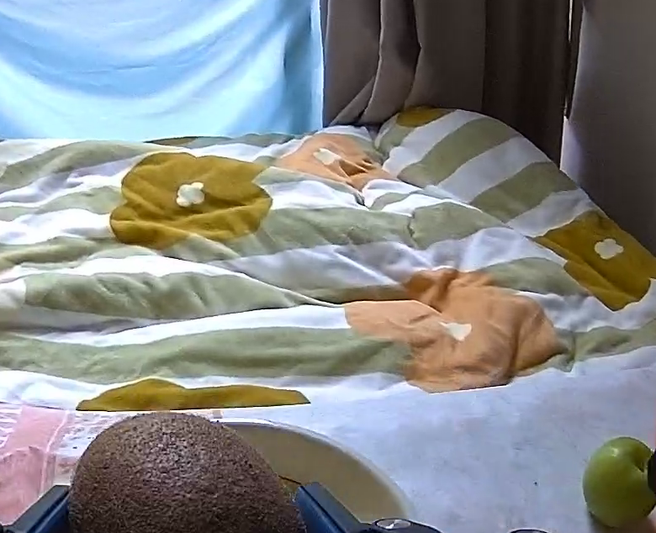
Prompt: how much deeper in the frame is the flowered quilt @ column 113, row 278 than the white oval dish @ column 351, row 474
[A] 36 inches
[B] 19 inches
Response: [B]

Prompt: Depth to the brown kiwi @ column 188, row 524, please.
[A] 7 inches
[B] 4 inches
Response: [B]

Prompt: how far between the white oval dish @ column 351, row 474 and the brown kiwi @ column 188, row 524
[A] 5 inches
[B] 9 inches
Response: [B]

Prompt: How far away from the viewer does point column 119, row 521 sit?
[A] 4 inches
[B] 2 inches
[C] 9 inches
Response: [A]

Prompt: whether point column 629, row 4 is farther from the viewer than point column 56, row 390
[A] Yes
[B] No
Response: [A]

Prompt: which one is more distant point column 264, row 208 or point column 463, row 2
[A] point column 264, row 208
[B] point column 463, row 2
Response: [B]

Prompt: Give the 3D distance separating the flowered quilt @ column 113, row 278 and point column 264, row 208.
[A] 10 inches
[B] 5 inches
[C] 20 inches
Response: [A]

